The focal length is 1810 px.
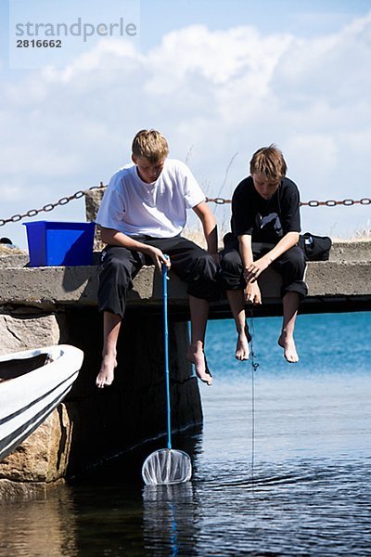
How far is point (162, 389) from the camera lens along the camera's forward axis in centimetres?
1883

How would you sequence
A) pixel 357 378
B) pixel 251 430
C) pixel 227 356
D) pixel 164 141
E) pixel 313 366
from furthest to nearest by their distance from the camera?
pixel 227 356, pixel 313 366, pixel 357 378, pixel 251 430, pixel 164 141

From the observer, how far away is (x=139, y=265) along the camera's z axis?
12.2m

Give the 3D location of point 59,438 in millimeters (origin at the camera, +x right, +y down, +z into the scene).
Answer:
(-868, 1104, 12489)

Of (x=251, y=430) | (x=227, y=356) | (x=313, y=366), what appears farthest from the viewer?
(x=227, y=356)

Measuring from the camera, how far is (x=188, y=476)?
11.9 m

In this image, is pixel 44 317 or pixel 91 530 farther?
pixel 44 317

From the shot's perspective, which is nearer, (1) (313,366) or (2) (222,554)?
(2) (222,554)

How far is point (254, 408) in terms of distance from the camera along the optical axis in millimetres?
21266

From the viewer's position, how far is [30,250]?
12.8 m

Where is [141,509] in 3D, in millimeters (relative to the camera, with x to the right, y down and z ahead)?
(-263, 1376, 10804)

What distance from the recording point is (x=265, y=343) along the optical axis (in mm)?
66813

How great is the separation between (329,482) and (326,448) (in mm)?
2897

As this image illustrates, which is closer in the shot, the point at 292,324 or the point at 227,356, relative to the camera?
the point at 292,324

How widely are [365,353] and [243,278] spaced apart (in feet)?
136

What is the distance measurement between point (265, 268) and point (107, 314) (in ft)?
3.50

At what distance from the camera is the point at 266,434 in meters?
16.7

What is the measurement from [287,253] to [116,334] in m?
1.25

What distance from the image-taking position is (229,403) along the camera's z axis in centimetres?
2379

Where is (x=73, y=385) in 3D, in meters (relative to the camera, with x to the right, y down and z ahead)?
(-0.81, 0.78, 13.19)

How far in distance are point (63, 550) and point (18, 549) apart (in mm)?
265

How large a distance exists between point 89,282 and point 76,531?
116 inches

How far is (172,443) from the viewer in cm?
1698
